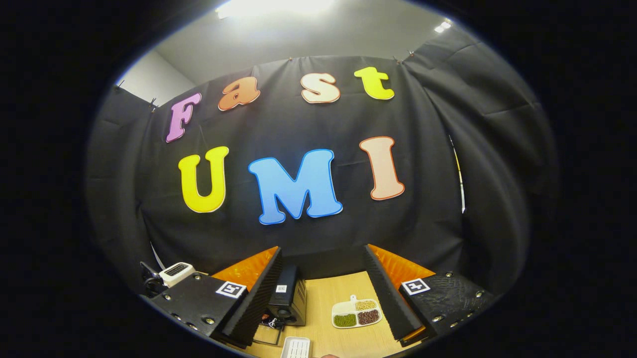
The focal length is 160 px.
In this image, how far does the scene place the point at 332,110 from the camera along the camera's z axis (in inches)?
25.02

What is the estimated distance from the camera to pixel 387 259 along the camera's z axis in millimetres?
111

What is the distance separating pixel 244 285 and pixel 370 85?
911 millimetres

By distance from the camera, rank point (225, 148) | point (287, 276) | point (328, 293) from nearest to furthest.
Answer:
point (287, 276), point (328, 293), point (225, 148)

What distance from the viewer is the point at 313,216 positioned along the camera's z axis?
0.598 metres

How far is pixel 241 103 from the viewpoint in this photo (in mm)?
606

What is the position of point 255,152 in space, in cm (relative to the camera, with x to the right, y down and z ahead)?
(-26.0, -13.4, 60.0)

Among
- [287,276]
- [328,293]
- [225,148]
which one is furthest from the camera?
[225,148]

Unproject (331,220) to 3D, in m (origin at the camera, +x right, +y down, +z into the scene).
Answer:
(0.048, 0.167, 0.601)

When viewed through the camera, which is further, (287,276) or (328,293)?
(328,293)

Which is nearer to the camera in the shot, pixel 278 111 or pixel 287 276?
pixel 287 276

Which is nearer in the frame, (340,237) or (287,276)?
(287,276)

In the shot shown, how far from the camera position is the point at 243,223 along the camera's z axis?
57.8 centimetres

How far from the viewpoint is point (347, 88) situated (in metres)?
0.649

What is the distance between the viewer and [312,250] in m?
0.588

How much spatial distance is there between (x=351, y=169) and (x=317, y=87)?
0.476 m

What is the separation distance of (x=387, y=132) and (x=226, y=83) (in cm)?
90.6

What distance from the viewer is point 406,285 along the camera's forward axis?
63 millimetres

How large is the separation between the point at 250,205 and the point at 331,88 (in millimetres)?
693

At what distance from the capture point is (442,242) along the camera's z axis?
0.581m

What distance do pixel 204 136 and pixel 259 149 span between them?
32.0cm

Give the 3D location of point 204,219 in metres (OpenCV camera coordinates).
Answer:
(-0.516, 0.191, 0.562)

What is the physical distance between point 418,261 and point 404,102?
92.1 centimetres
